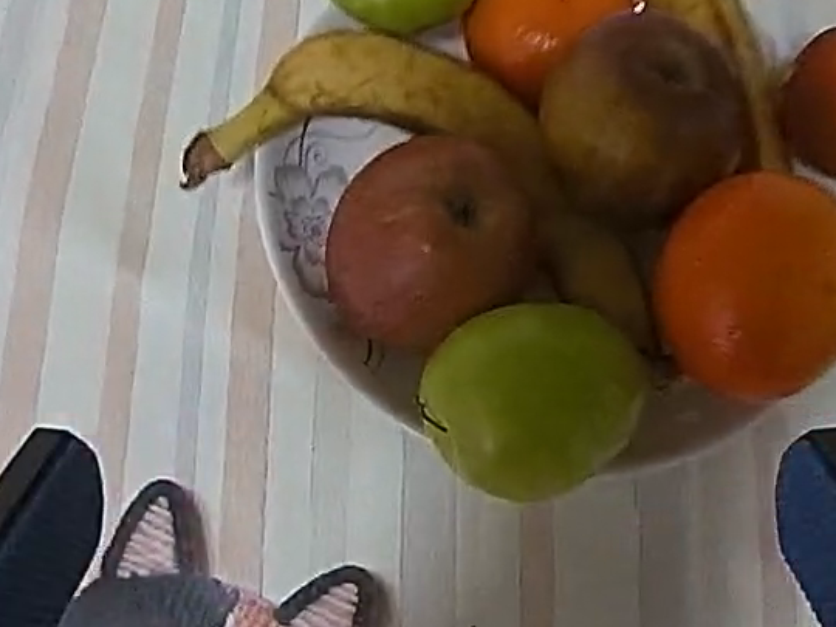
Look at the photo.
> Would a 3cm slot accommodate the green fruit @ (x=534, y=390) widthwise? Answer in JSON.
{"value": false}
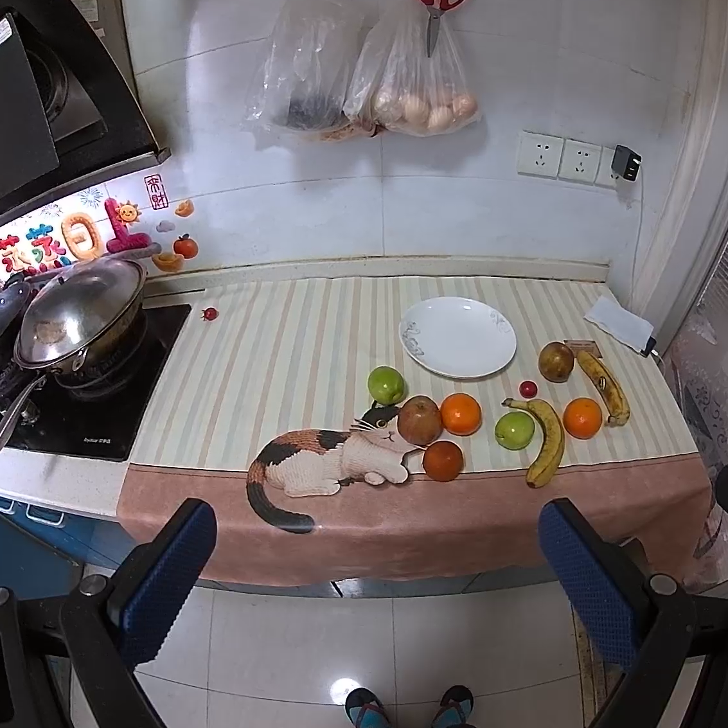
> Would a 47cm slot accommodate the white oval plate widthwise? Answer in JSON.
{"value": true}
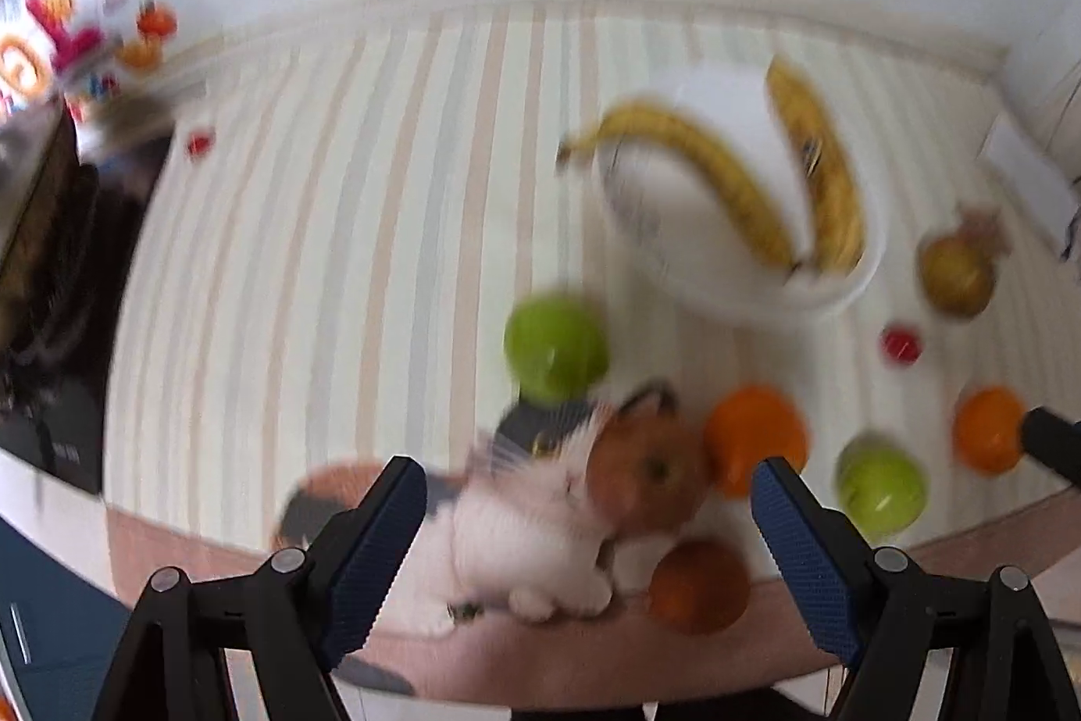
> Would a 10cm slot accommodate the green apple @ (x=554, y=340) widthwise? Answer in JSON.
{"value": true}
